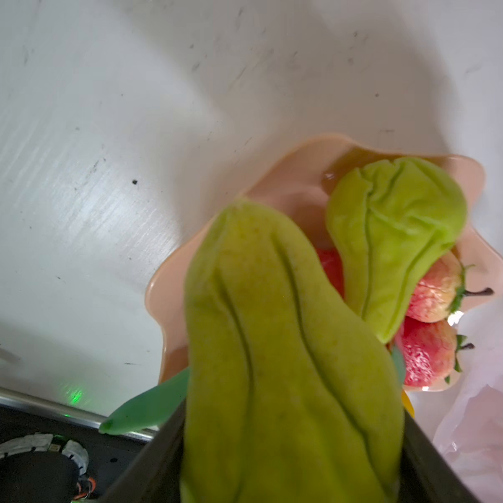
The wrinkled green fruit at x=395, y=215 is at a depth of 13 centimeters.
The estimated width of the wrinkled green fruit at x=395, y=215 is 6 centimeters.
